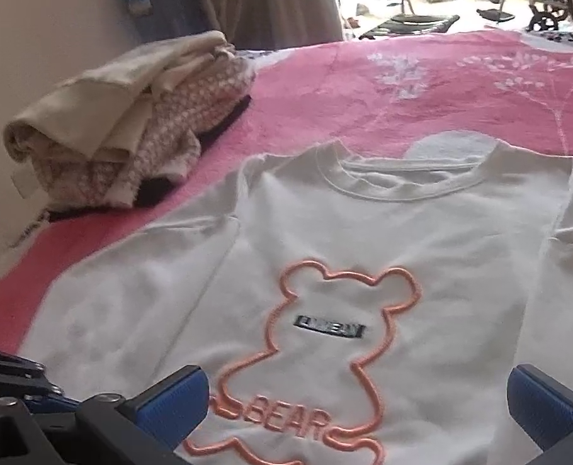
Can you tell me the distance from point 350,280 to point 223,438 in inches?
5.51

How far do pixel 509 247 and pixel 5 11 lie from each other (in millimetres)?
1388

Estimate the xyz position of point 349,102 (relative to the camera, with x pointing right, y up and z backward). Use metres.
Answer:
(0.076, 0.166, -0.570)

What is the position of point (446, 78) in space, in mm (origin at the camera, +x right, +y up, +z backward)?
(198, 200, -544)

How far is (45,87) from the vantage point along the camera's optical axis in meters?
1.21

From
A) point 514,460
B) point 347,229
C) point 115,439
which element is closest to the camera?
point 115,439

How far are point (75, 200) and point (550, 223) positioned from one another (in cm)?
51.9

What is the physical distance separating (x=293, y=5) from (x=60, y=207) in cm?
122.3

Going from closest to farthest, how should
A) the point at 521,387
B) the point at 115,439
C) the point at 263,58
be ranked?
the point at 115,439 < the point at 521,387 < the point at 263,58

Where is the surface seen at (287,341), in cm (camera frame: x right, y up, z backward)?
(0.0, -7.2, -29.9)

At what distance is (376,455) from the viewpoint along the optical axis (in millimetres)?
218

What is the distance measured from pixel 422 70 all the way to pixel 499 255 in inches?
14.50

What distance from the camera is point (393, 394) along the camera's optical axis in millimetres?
244

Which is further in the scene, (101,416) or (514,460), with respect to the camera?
(514,460)

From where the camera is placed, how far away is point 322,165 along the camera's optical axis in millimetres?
457

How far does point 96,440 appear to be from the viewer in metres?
0.07

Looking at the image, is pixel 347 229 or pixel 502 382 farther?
pixel 347 229

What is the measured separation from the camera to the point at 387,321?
0.28 m

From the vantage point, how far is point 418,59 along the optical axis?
2.009 feet

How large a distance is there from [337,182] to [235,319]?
169 mm

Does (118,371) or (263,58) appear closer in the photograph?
(118,371)

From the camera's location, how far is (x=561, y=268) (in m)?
0.27

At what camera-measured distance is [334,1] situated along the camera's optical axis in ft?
4.88
